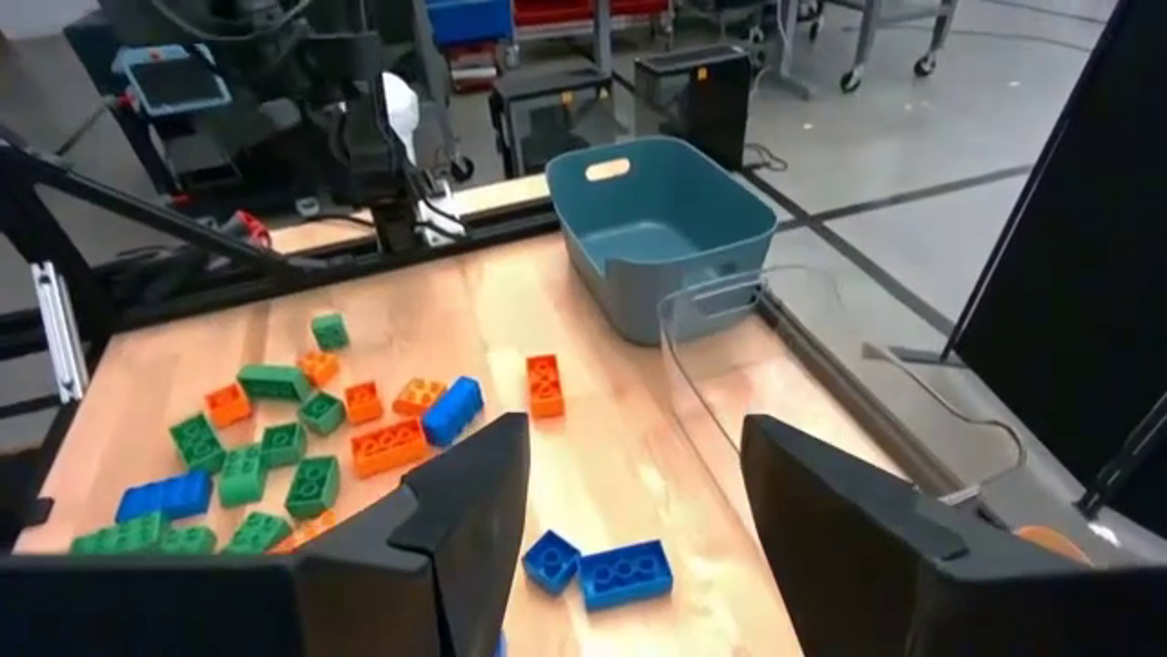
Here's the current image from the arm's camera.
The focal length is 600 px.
Question: Tell me how wide the green block at 314,490 is.
Answer: approx. 3.9 cm

Question: From where the camera stands, is the green block at 314,490 or the blue block at 626,573 closer?
Answer: the blue block

Question: How long is the blue block at 626,573 in reality?
Answer: approx. 6.5 cm

Question: Is it the orange block at 387,448 or the teal bin that's closer to the camera?
Answer: the orange block

